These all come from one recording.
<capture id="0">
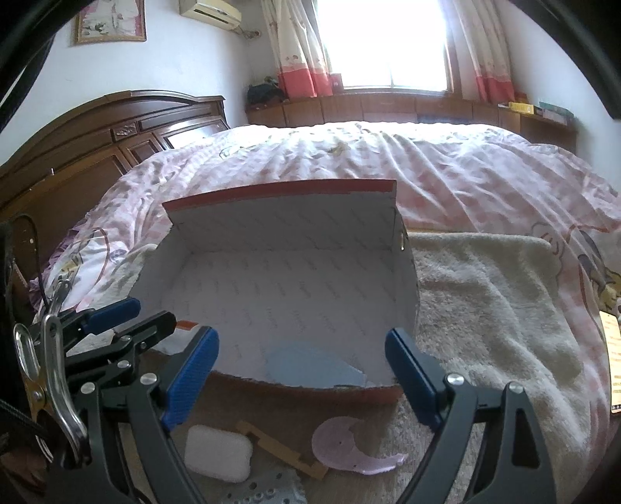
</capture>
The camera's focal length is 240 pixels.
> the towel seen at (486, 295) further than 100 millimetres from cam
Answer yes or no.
yes
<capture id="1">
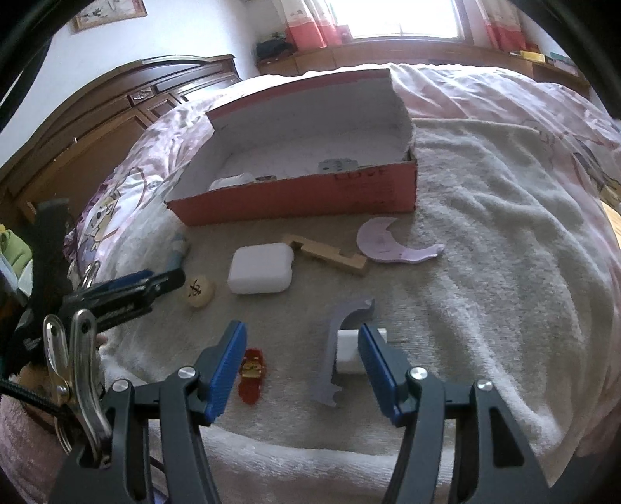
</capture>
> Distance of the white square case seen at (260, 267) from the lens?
185 millimetres or so.
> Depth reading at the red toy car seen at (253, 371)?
That's 147 millimetres.
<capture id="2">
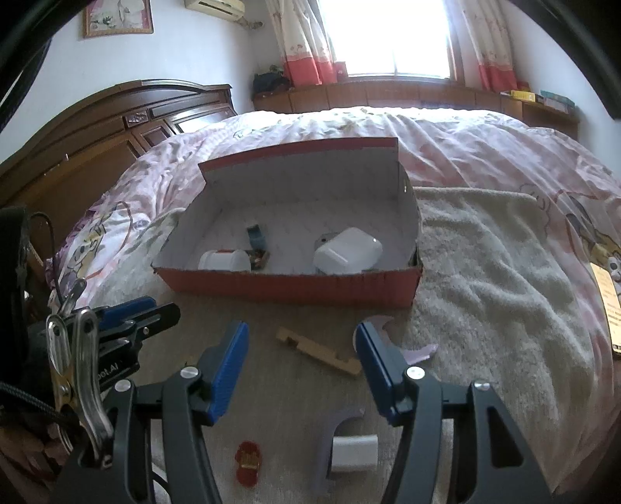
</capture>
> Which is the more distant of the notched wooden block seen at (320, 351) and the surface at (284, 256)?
The more distant is the surface at (284, 256).
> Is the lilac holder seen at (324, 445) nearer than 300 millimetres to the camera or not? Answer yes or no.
yes
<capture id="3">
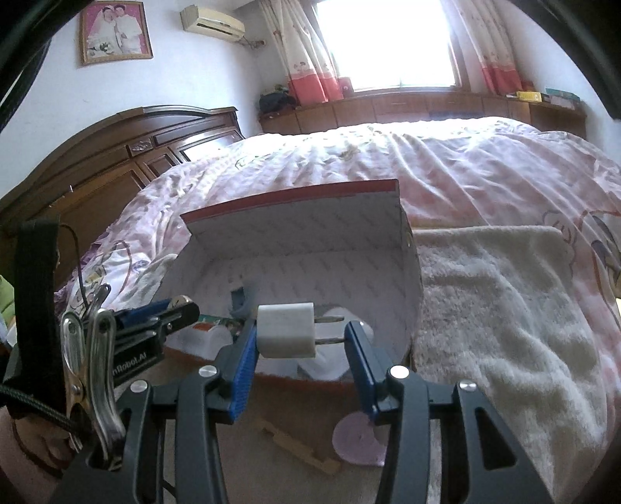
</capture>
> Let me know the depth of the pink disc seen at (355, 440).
Estimated at 132 millimetres.
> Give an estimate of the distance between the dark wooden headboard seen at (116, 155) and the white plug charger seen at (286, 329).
Straight line: 1318 millimetres.
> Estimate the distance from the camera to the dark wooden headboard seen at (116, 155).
Depth: 843 millimetres.
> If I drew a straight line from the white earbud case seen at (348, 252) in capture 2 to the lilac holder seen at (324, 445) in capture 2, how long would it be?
Estimated: 151 millimetres.
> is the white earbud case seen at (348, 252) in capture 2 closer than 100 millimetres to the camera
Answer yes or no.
no
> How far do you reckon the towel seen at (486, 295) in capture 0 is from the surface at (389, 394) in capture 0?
It comes to 146 millimetres.
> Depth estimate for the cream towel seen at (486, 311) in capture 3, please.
Roughly 164 millimetres from the viewpoint.
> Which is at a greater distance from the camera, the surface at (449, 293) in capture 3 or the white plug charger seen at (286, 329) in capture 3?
The surface at (449, 293) in capture 3 is deeper.
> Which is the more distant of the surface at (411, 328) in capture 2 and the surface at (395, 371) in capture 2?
Looks like the surface at (411, 328) in capture 2.
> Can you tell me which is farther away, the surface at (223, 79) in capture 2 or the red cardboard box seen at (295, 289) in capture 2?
The surface at (223, 79) in capture 2 is the more distant one.
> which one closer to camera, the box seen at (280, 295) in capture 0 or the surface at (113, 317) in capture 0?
The surface at (113, 317) in capture 0 is closer.
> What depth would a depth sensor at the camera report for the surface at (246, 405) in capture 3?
About 177 millimetres.
